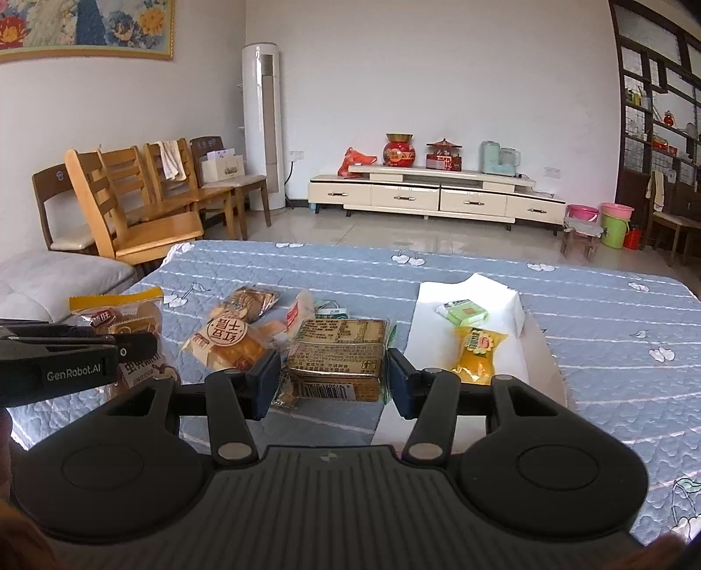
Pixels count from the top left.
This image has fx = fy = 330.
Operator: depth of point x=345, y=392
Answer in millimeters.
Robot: 120 mm
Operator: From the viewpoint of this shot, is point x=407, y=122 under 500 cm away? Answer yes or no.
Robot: yes
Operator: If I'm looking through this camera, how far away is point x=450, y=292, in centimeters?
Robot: 47.1 cm
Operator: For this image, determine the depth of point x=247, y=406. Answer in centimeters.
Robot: 9.0 cm
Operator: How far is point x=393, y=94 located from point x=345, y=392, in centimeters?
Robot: 273.8 cm
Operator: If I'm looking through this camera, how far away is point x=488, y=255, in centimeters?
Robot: 191.5 cm
